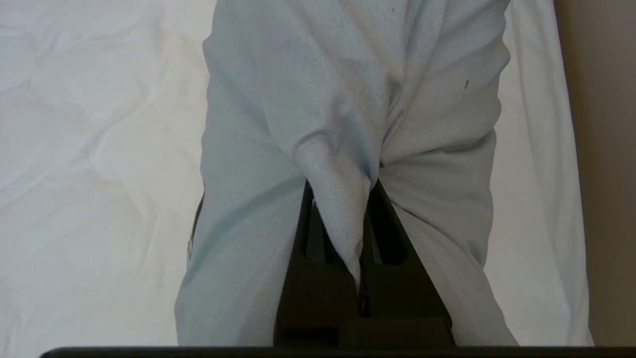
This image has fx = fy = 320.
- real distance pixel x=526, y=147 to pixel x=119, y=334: 24.4 inches.
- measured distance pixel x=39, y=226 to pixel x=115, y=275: 5.9 inches.
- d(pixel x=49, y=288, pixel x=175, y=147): 9.8 inches.
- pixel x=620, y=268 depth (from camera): 16.9 inches.
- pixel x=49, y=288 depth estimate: 16.8 inches.
